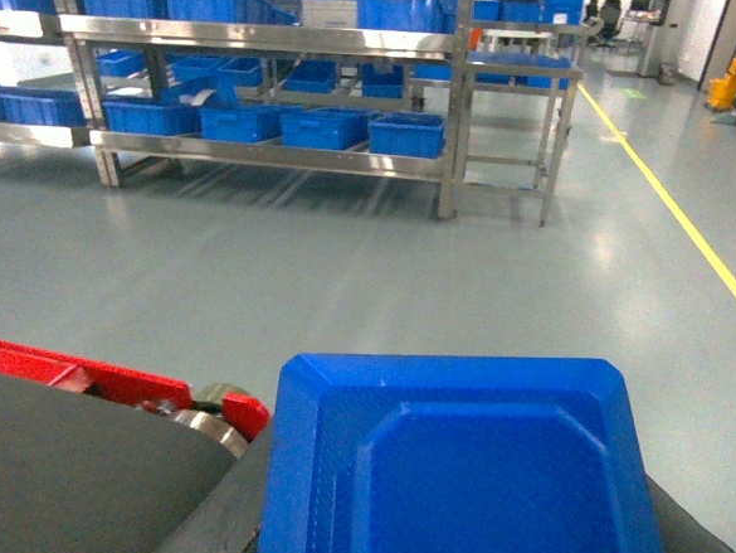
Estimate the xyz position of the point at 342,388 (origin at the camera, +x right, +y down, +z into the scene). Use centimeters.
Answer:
(-0.3, 1.4, 6.3)

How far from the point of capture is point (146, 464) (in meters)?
0.353

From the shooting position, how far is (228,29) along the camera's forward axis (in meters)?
2.402

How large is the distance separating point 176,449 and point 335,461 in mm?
348

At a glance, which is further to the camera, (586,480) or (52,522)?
(52,522)

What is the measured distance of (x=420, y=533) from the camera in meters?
0.059

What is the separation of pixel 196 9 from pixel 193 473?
257.5 centimetres

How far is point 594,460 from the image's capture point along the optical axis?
0.197 feet

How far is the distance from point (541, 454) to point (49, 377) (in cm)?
45.8

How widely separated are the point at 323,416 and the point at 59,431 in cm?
38.7

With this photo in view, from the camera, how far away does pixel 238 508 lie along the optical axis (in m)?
0.064

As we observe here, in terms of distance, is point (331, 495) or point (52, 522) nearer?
point (331, 495)

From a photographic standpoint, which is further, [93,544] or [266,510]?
[93,544]

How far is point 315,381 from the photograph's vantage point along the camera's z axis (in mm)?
64

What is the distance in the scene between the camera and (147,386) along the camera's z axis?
16.56 inches

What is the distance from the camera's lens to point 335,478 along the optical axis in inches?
2.37

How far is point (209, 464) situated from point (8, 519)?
0.117 m

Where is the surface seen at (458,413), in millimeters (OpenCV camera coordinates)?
(11, 17, 62)

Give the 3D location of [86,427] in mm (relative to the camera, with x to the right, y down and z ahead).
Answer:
(-205, 110, 373)

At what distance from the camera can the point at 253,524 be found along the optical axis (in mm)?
62
